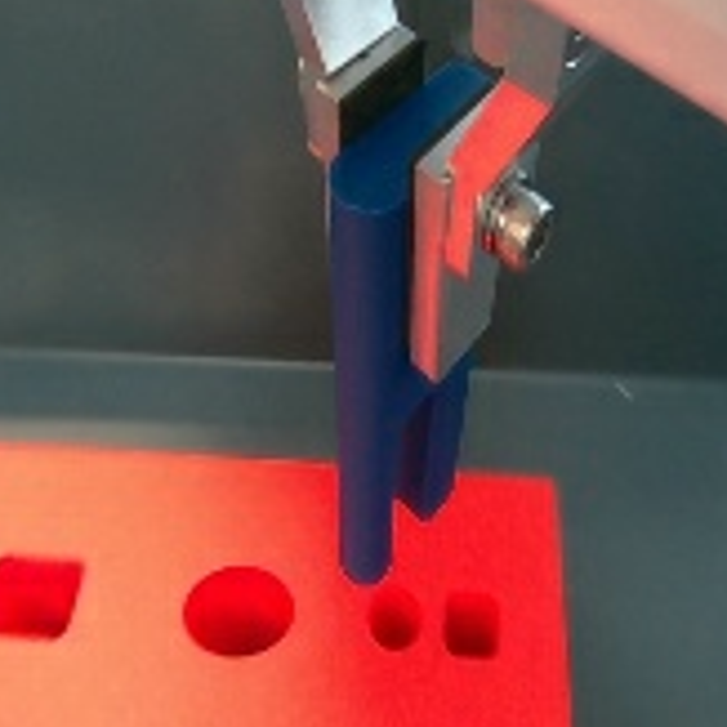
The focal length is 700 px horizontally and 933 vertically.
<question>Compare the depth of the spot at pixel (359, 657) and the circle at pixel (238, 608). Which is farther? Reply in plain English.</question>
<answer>The circle at pixel (238, 608), it's more distant.</answer>
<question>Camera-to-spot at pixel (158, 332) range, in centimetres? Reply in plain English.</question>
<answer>About 35.9 centimetres.</answer>
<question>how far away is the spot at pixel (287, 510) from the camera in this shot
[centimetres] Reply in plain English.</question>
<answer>That's 25.2 centimetres.</answer>
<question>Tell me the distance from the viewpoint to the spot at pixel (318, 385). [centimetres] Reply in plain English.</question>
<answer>The spot at pixel (318, 385) sits about 34.9 centimetres away.</answer>
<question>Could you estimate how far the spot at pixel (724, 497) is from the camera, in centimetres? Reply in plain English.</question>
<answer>It's 30.3 centimetres away.</answer>
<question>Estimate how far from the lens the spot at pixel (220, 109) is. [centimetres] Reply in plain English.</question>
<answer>Depth: 31.0 centimetres.</answer>
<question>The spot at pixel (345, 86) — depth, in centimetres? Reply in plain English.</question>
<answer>12.8 centimetres, roughly.</answer>
